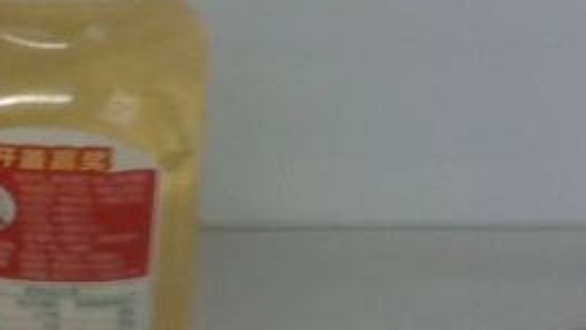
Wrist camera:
The range from the camera to the spot at pixel column 3, row 194 is 0.189 m.
The range from the camera to the spot at pixel column 128, row 69 is 0.185 m.
The range from the camera to the spot at pixel column 89, row 51 is 0.181 m.
The range from the camera to the spot at pixel column 454, row 170 is 0.369 m.
The range from the camera to the spot at pixel column 144, row 95 is 0.186 m.
